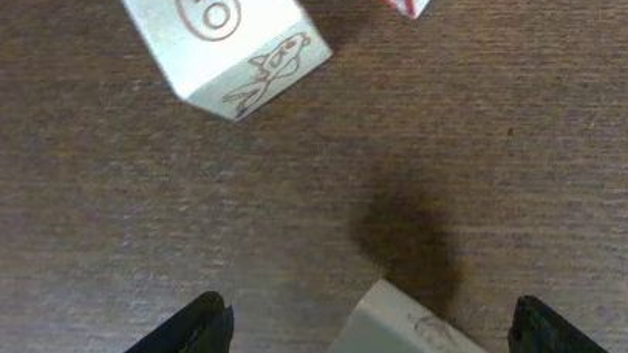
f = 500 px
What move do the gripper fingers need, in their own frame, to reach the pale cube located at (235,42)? The three-part move needed to put the fingertips on the pale cube located at (235,42) is 2.7 cm left, 4.6 cm up and 3.0 cm forward.
